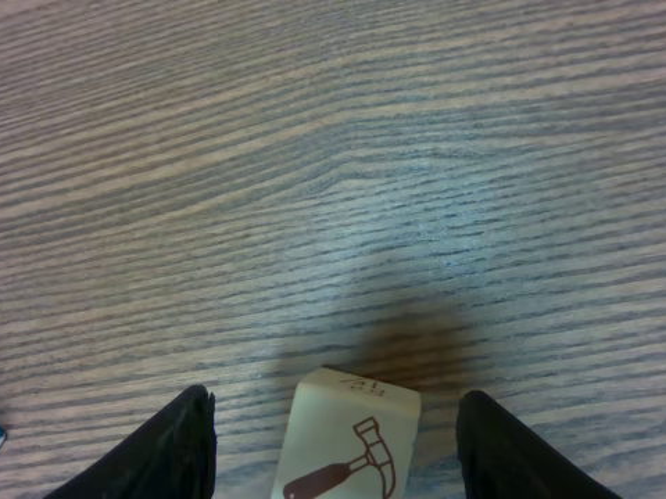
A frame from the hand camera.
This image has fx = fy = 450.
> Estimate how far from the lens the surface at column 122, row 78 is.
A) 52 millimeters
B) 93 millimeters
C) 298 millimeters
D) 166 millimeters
D) 166 millimeters
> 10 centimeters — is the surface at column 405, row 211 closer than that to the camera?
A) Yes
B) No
B) No
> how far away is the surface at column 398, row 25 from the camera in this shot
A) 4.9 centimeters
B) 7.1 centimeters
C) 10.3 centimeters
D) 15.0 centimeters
D) 15.0 centimeters
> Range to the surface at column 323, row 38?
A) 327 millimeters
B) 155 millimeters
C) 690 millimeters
B) 155 millimeters
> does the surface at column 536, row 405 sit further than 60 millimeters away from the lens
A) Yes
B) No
A) Yes
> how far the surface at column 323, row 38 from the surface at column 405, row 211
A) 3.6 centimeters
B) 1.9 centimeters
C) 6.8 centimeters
C) 6.8 centimeters
